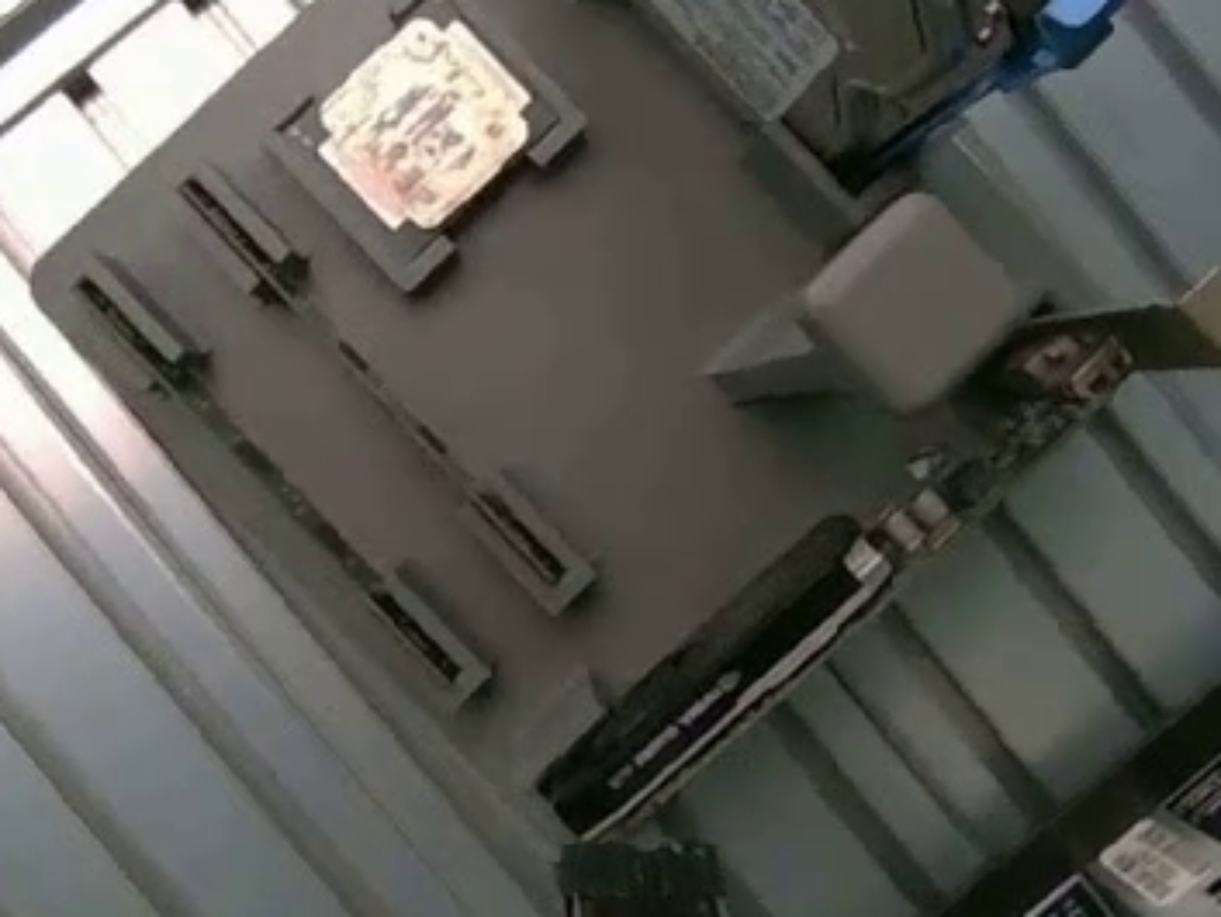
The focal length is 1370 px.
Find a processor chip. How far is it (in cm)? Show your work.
Position in the image: (427, 122)
Edges: (356, 192), (493, 55)
Size in the image = sqrt((493 - 356)^2 + (192 - 55)^2) = 194 px
Physical size ≈ 5.0 cm
Distance = focal length * physical size / size in the image = 1370 * 5.0 / 194 = 35.3 cm
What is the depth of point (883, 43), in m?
0.25
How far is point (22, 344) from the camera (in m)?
0.37
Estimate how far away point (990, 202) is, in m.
0.37
